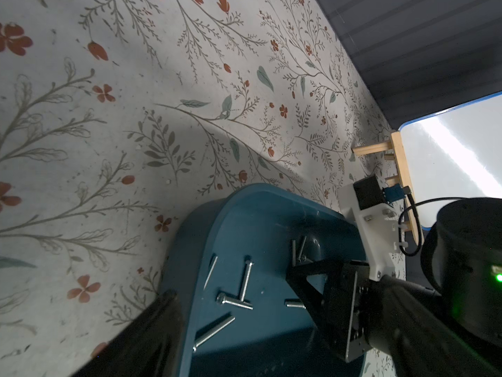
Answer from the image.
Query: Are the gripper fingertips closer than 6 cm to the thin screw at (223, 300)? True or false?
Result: false
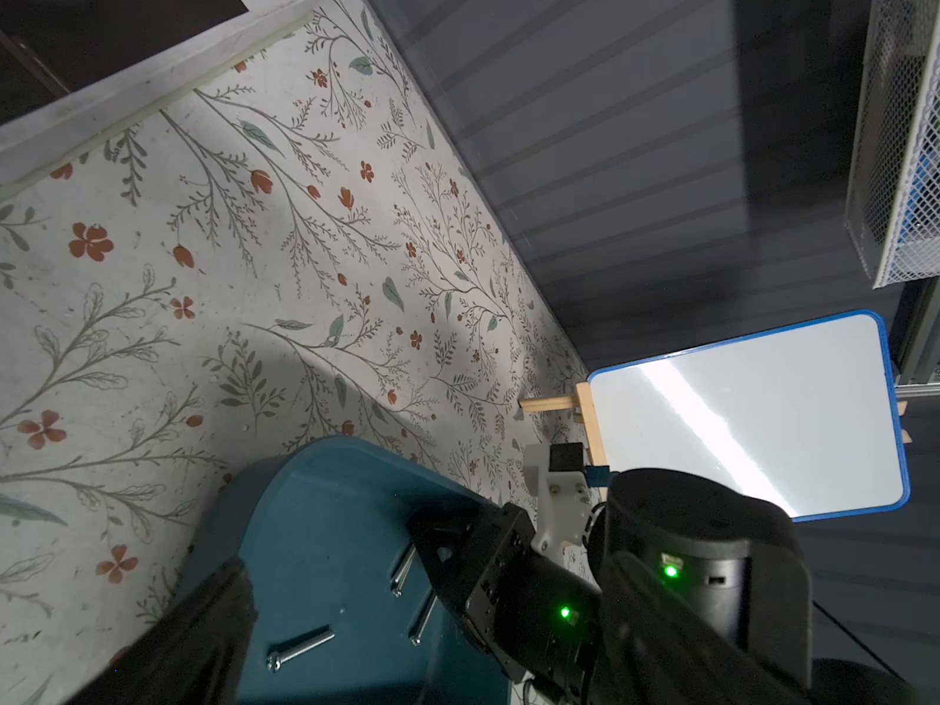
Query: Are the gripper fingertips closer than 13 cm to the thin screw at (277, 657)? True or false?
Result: false
